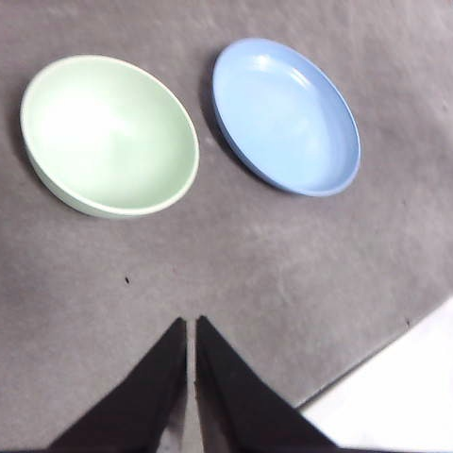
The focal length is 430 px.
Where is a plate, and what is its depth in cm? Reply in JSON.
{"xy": [286, 115], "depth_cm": 50.7}
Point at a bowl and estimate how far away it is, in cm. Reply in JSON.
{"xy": [110, 135], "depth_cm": 38.2}
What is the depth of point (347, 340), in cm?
42.7
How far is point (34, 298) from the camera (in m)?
0.306
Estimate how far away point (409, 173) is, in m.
0.590
